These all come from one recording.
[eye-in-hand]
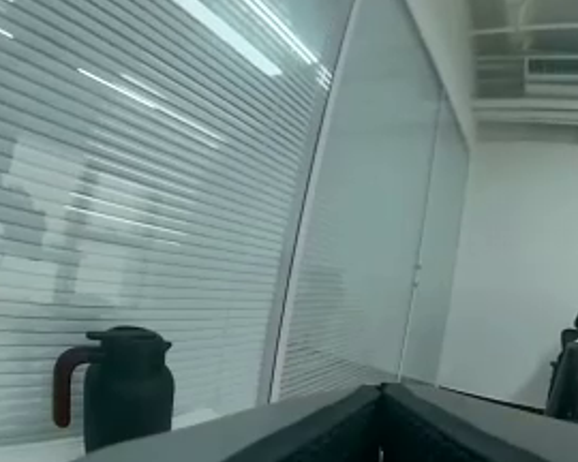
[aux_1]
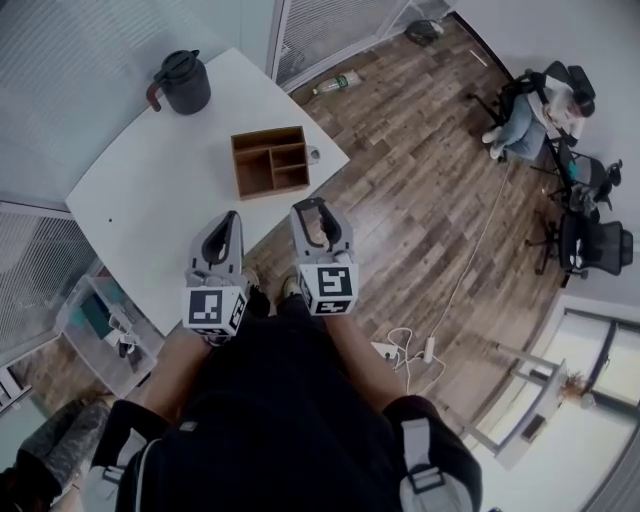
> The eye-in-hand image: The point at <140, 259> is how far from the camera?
58.9 centimeters
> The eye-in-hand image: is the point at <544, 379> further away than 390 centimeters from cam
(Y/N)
N
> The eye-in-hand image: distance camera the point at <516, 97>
216.7 centimeters
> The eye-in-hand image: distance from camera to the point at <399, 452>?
8.6 centimeters
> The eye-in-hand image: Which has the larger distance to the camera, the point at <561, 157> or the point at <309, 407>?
the point at <561, 157>
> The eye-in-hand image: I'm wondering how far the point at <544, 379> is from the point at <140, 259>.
276.4 centimeters
